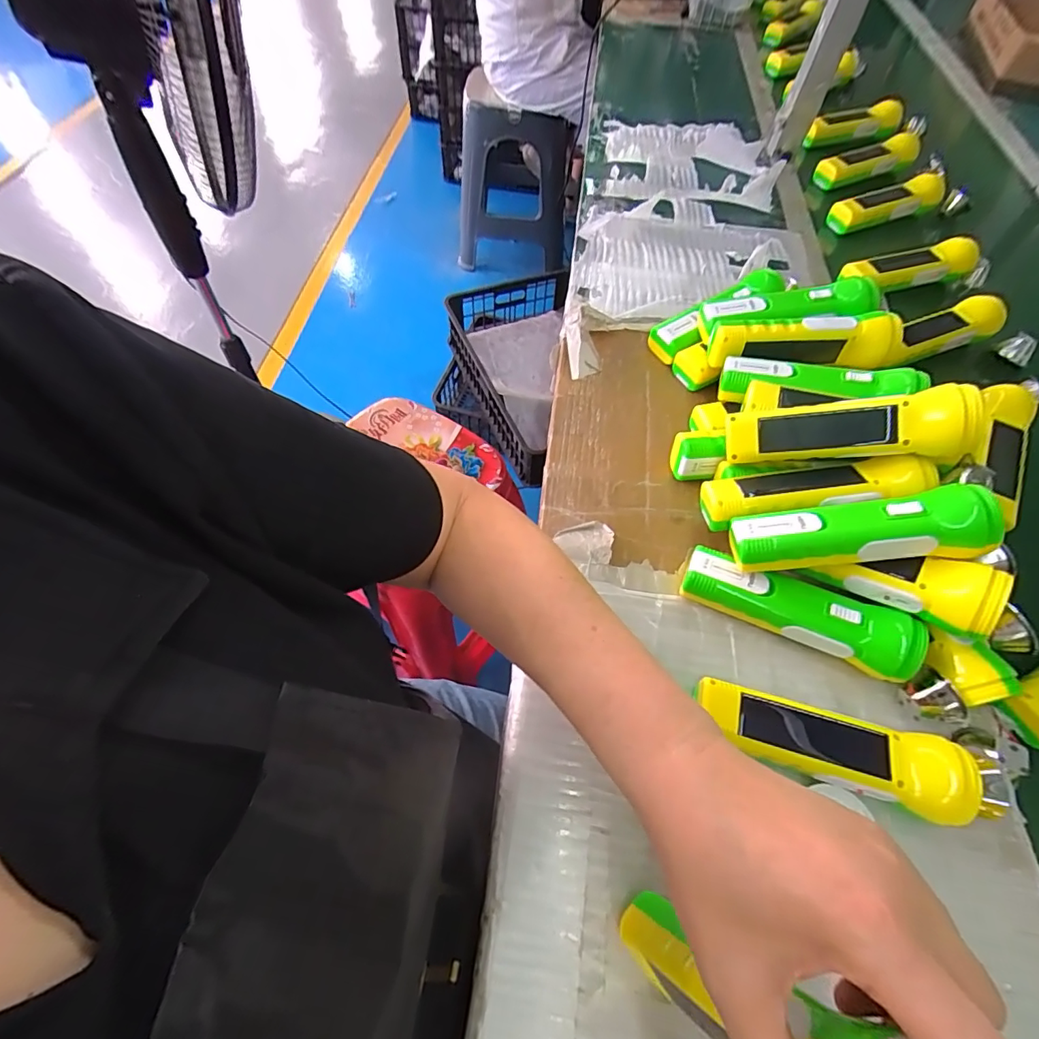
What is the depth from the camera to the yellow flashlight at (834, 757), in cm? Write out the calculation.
Edge pixels: (696, 692), (1010, 805)
Physical span across the line of sight ≈ 21.8 cm
Apparent span = √((1010 - 696)² + (805 - 692)²) = 334 px
Focal length ≈ 500 px
Depth = focal length × physical span / apparent span = 500 × 21.8 / 334 = 32.6 cm
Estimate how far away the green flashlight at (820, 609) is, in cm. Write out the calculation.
Edge pixels: (685, 564), (926, 660)
Physical span across the line of sight ≈ 19.6 cm
Apparent span = √((926 - 685)² + (660 - 564)²) = 259 px
Depth = focal length × physical span / apparent span = 500 × 19.6 / 259 = 37.8 cm
